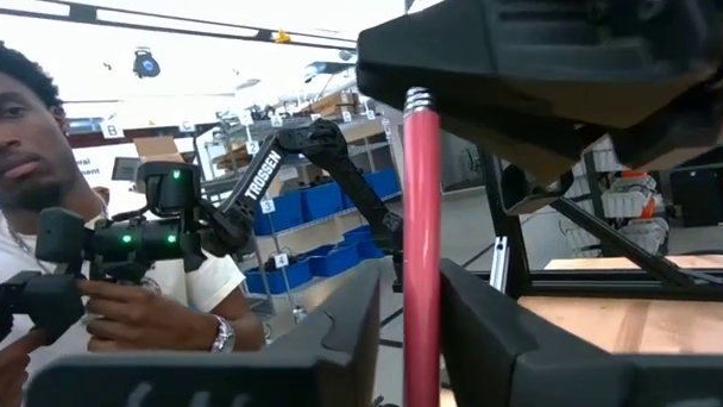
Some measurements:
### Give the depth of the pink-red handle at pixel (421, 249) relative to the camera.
The depth is 9.1 centimeters.

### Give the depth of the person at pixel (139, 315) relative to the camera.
The depth is 40.0 centimeters.

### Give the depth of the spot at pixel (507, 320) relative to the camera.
The depth is 6.7 centimeters.

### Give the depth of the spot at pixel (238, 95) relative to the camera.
The depth is 393.7 centimeters.

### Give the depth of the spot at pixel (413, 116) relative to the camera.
The depth is 10.1 centimeters.

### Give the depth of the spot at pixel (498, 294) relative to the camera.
The depth is 8.0 centimeters.

